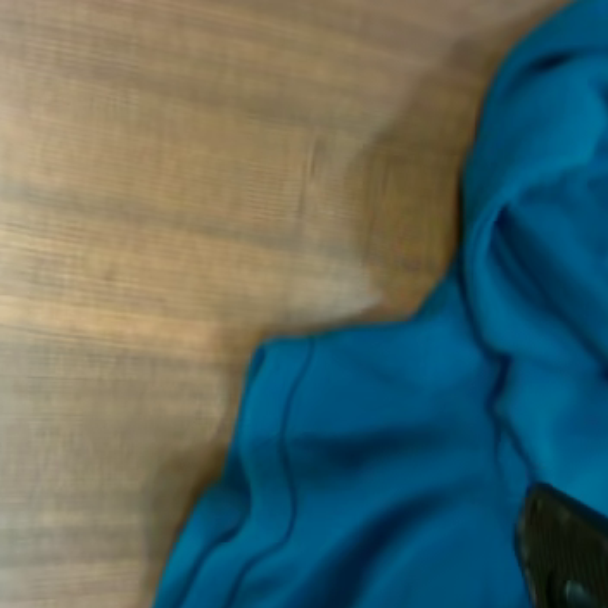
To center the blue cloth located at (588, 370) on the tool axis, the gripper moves 15.8 centimeters to the right and 6.6 centimeters down.
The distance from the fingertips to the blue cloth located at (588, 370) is 22.7 centimeters.
